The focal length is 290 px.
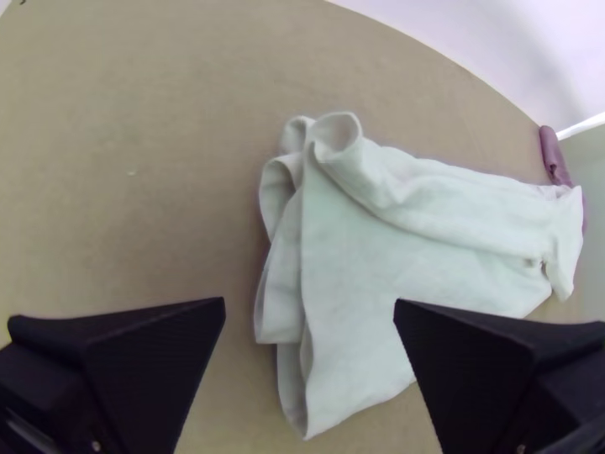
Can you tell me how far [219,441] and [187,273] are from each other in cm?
10.3

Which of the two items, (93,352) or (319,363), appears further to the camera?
(319,363)

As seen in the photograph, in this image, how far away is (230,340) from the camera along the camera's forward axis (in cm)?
14.9

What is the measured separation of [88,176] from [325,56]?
20.6 centimetres

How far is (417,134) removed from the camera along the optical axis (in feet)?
0.829

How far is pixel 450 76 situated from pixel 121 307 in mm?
433

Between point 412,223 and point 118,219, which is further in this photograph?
point 412,223

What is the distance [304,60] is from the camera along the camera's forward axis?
21.0 cm

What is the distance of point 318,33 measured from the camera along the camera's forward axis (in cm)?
22.5

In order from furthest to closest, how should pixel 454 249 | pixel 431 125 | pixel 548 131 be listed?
pixel 548 131, pixel 431 125, pixel 454 249

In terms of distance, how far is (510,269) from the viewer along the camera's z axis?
0.833 feet

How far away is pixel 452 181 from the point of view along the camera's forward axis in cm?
21.1

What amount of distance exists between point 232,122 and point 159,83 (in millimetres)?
58

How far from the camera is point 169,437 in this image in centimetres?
6.1

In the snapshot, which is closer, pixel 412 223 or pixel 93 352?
pixel 93 352

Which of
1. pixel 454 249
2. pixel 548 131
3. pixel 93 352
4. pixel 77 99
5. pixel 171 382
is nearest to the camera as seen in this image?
pixel 93 352

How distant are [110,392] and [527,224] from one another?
1.373 ft

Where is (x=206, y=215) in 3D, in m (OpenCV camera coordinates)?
(-0.054, -0.006, 0.157)

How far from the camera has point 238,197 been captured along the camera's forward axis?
0.167 m

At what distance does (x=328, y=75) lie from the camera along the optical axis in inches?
8.59

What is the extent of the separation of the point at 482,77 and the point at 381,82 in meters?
0.304

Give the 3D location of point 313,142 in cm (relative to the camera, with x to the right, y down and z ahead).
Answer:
(0.6, -4.2, 14.1)

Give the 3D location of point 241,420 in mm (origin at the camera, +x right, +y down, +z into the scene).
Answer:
(-36, 114, 140)
